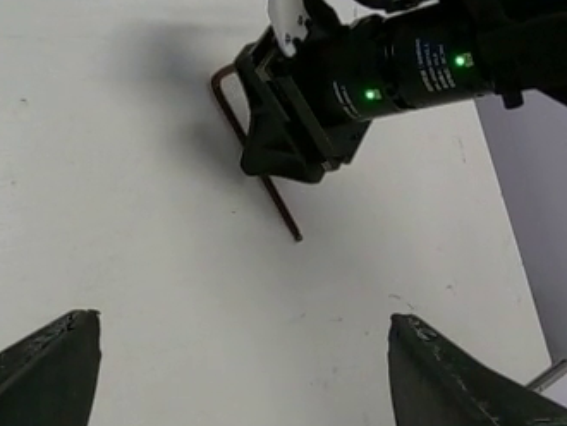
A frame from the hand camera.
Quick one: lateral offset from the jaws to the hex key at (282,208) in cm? Right by 1.7 cm
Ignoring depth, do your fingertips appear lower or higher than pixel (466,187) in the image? Lower
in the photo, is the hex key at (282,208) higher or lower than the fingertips Higher
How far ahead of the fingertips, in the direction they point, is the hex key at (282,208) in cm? 28.1 cm
